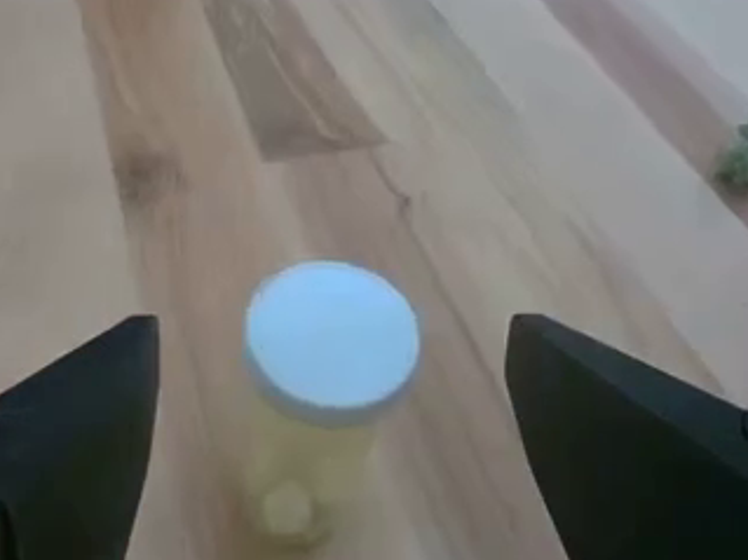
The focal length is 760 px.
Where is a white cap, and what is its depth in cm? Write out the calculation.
Pixel: (331, 322)
Edges: (247, 344), (418, 344)
Span in the image = 418 - 247 = 171 px
Physical span: about 2.5 cm
Depth = focal length * physical span / span in the image = 760 * 2.5 / 171 = 11.1 cm
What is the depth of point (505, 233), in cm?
21.3
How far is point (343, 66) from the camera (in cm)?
25.9
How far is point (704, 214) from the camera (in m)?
0.223
